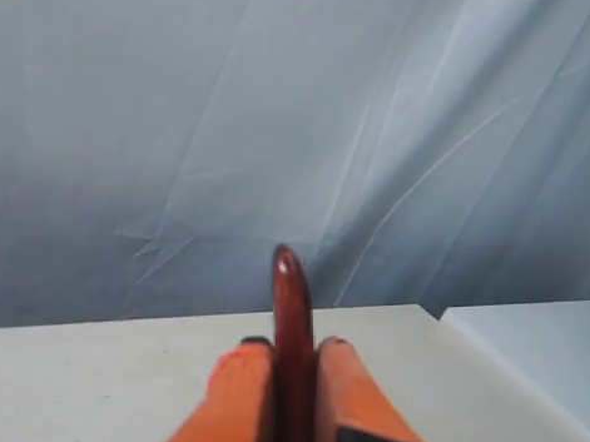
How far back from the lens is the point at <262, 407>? 3.5 in
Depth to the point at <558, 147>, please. 36.5 in
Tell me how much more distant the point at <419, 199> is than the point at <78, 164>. 12.2 in
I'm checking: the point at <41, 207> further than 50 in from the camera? No
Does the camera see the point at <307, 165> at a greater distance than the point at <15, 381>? Yes
